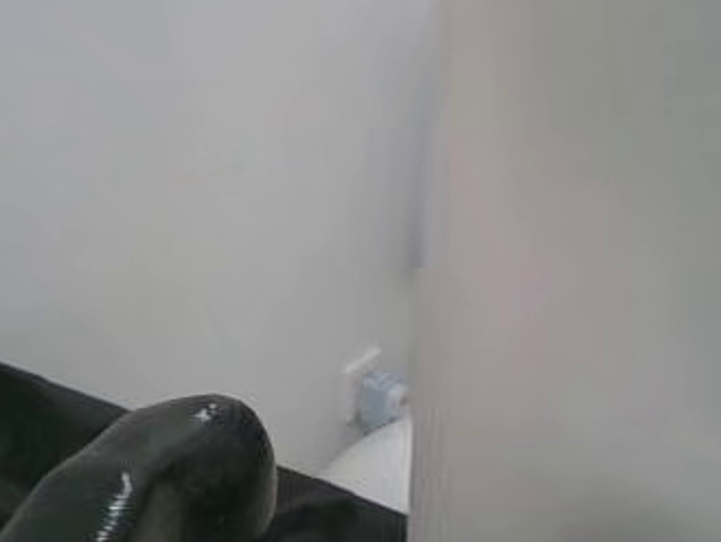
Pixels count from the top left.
The camera sees the point at (509, 527) at a depth of 6.3 centimeters.
The camera is separated from the point at (584, 303) by 5.7 centimeters.
The point at (270, 490) sits 9.5 centimeters from the camera.
Between the point at (338, 393) and the point at (538, 521), the more distant from the lens is the point at (338, 393).
Looking through the camera, the point at (669, 538) is about 5.9 centimeters away.
The z-distance from the camera to the point at (509, 216) is 5.8 centimeters.
